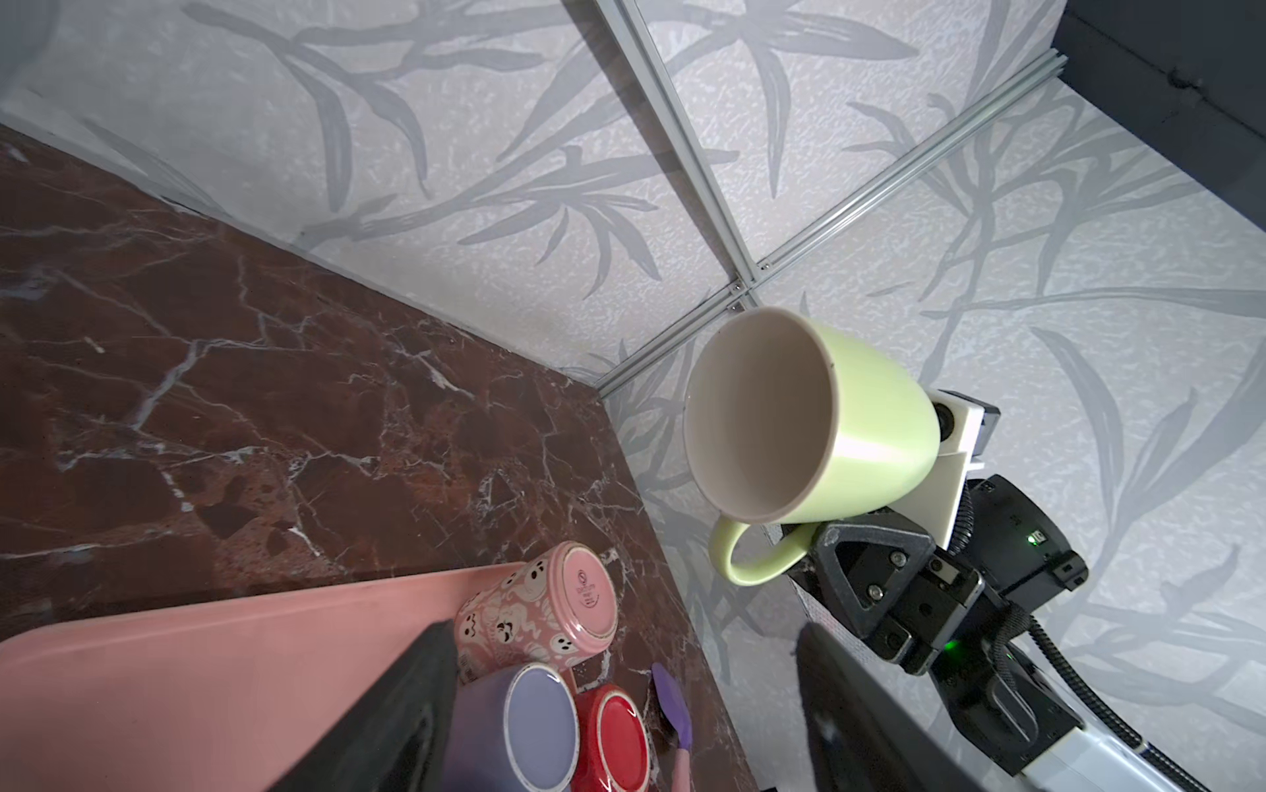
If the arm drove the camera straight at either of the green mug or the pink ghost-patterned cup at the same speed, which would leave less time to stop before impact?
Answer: the green mug
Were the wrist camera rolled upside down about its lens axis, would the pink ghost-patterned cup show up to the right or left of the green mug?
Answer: right
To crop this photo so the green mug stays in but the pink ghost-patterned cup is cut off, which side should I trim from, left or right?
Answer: left
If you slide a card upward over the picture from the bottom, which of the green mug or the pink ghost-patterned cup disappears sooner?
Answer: the pink ghost-patterned cup
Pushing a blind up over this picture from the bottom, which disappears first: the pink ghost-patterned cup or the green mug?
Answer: the pink ghost-patterned cup
